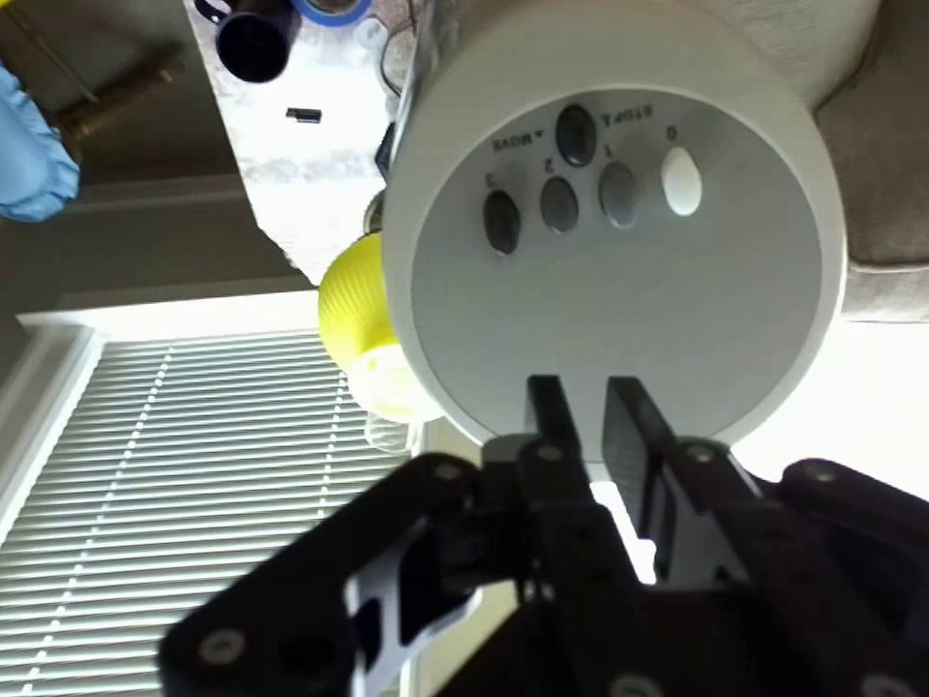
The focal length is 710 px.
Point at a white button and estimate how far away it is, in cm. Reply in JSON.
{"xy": [682, 177], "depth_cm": 20.0}
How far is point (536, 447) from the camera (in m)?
0.130
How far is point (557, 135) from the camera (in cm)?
20.1
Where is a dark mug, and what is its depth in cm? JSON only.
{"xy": [256, 30], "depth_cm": 80.1}
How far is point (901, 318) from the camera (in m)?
0.797
